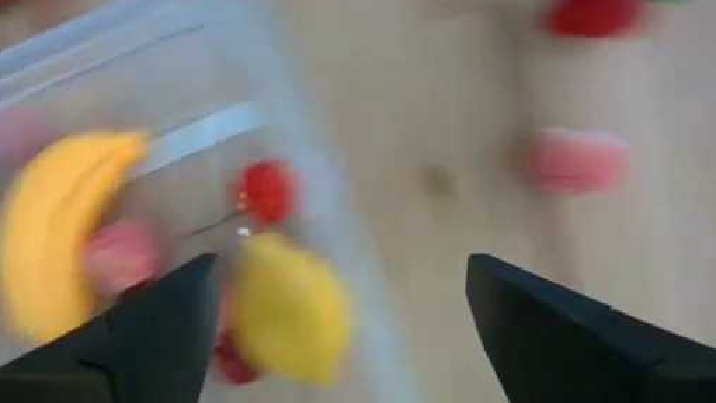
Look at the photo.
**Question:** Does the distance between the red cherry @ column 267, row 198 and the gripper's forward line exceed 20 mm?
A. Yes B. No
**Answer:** A

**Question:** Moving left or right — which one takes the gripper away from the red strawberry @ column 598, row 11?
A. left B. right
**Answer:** A

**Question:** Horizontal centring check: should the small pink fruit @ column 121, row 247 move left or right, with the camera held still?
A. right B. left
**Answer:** A

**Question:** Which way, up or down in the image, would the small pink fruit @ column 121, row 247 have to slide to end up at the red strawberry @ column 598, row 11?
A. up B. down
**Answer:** A

